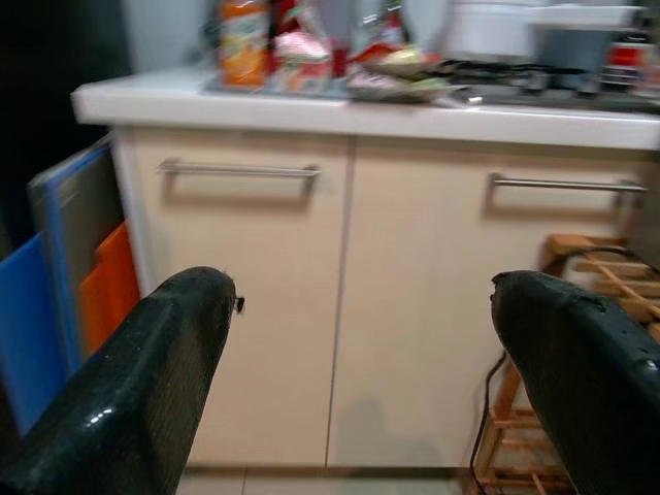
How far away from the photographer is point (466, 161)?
552mm

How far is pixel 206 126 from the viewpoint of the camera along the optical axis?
1.710 feet

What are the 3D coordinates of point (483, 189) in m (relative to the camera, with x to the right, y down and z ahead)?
(0.211, -0.072, 0.572)

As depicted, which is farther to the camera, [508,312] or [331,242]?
[331,242]

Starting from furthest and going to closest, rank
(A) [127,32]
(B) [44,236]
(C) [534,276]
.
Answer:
(A) [127,32]
(B) [44,236]
(C) [534,276]

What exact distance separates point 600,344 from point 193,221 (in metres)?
0.567

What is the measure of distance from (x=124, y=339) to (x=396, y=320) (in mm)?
630

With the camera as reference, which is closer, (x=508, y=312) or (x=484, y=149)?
(x=508, y=312)

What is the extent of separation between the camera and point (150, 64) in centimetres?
96.9

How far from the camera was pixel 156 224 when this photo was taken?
58.3 centimetres

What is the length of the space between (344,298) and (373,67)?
1.093 feet

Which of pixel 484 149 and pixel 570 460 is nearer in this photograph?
pixel 570 460

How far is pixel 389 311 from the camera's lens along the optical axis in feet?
2.172

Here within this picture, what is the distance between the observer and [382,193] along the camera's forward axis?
1.880 ft

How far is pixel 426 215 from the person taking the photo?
1.930 ft

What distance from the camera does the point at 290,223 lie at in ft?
1.934

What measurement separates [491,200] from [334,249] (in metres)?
0.230

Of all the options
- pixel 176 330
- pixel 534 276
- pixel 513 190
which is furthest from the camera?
pixel 513 190

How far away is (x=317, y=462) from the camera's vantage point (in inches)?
32.59

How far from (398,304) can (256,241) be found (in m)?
0.242

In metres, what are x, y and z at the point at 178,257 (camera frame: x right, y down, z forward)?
(-0.219, 0.023, 0.607)

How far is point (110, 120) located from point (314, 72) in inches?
10.30

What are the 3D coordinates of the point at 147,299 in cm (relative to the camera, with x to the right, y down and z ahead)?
(-3.3, 1.1, 7.6)
